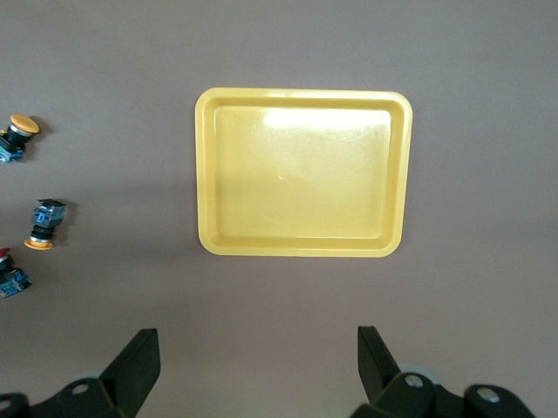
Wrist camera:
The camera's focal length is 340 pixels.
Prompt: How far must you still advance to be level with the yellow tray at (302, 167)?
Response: 403 mm.

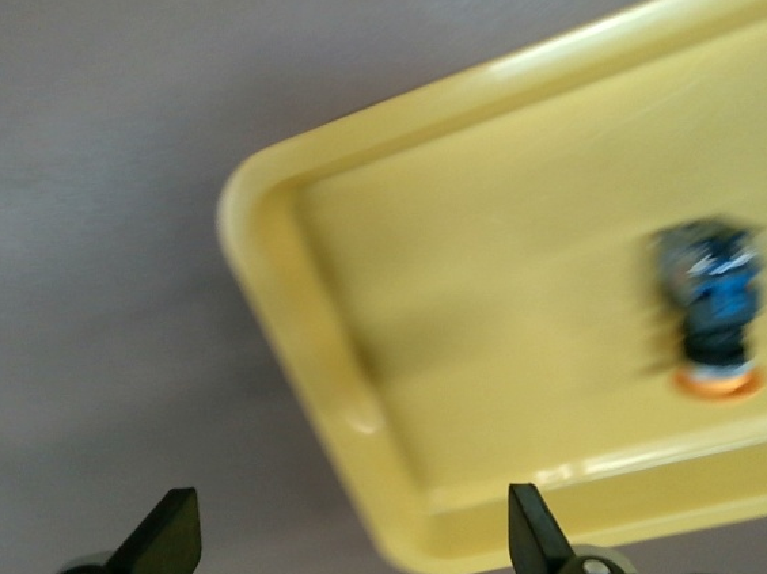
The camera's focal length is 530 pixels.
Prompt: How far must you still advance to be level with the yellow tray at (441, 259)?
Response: 100 mm.

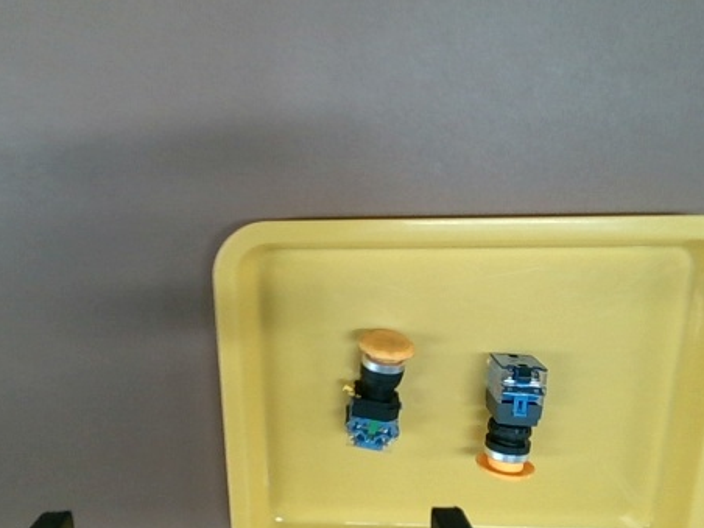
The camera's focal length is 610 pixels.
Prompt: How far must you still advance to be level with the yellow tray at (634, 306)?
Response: 235 mm.

